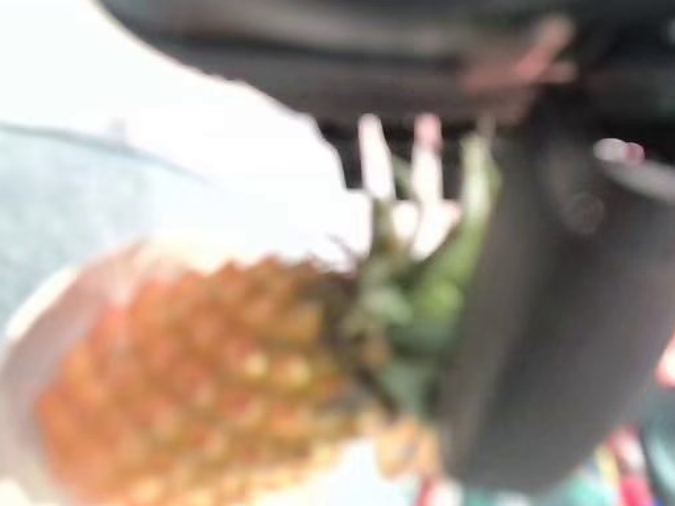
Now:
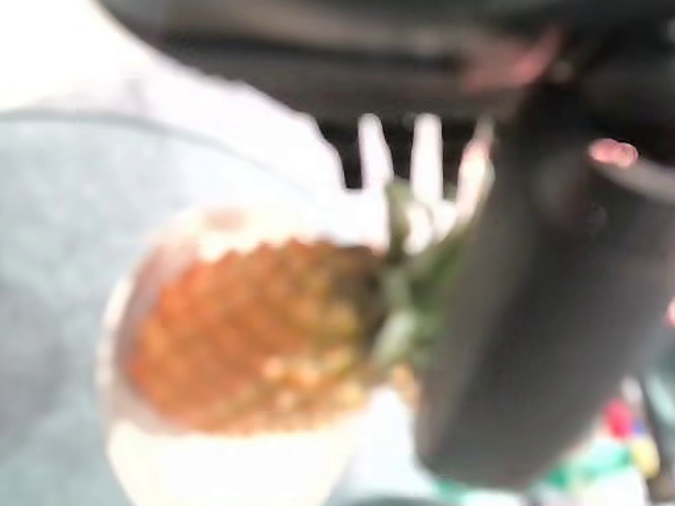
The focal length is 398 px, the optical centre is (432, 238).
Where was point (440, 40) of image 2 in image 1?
on the gripper
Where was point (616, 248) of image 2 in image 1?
on the gripper
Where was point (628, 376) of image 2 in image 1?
on the gripper
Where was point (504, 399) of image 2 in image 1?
on the gripper
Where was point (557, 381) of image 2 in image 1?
on the gripper
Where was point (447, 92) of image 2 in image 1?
on the gripper
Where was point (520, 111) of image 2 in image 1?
on the gripper
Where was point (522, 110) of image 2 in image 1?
on the gripper
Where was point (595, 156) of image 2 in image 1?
on the gripper
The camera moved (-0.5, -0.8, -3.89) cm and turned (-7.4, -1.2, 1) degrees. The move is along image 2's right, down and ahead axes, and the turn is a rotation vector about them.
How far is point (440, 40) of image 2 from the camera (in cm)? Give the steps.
In image 1: it moves with the camera, so can't triangulate
Depth by eye: about 5.0 cm
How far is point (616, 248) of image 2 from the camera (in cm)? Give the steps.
In image 1: it moves with the camera, so can't triangulate
Depth by eye: about 5.0 cm
